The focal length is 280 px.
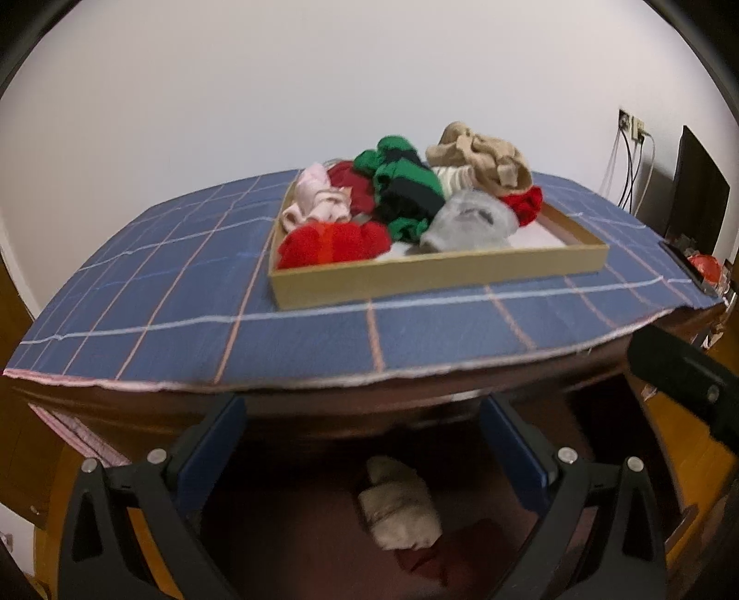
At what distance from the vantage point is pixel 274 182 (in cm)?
48.0

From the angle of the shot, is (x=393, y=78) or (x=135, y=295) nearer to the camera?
(x=135, y=295)

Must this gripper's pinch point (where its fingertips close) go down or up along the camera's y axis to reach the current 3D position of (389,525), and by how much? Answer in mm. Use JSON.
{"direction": "down", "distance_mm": 130}

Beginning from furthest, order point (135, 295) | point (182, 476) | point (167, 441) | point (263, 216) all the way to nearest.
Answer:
point (263, 216) → point (135, 295) → point (167, 441) → point (182, 476)

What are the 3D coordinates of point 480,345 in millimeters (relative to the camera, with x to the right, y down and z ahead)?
(68, 17, 152)

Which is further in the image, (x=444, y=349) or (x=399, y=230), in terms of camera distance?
(x=399, y=230)

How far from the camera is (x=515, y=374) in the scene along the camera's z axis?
142mm

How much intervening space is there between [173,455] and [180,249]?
0.303 metres

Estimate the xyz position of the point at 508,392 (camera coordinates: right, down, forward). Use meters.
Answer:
(0.083, 0.043, 0.141)

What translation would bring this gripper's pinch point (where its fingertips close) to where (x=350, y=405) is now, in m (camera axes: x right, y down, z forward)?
(-0.005, 0.010, 0.008)

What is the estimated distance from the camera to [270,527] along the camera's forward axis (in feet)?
0.631

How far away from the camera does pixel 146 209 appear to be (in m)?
0.548

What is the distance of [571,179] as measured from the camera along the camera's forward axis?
0.545 metres

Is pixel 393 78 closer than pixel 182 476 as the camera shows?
No

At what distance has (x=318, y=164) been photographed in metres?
0.302

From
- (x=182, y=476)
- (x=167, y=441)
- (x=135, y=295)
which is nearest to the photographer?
(x=182, y=476)

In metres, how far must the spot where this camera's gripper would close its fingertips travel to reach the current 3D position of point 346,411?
0.016

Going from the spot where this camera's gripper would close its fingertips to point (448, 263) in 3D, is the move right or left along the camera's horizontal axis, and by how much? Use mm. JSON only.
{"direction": "right", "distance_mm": 56}

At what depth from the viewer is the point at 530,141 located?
49.7cm

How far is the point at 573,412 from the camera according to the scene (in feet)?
0.826

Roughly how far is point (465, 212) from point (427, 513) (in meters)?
0.240

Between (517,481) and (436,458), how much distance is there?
7.73 inches

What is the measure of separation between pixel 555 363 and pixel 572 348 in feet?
0.052

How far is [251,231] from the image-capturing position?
0.299 meters

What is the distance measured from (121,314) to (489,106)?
736mm

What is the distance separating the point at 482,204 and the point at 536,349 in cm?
12.1

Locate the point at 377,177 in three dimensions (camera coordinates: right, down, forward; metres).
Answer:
(0.014, -0.129, 0.239)
